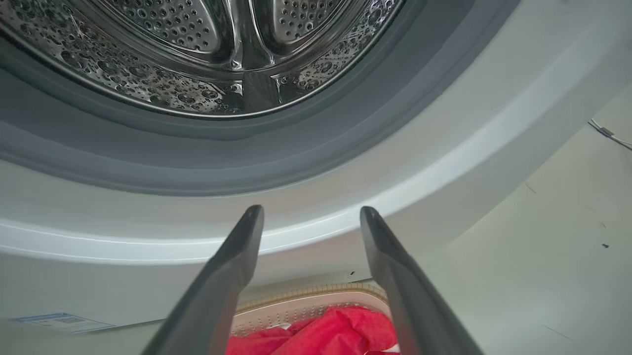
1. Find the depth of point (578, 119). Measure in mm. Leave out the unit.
169
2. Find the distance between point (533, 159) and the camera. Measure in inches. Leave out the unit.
7.8
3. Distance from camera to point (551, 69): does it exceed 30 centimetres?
No
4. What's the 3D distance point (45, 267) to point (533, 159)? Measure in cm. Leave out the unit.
40.1
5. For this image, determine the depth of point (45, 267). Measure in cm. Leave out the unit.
17.7
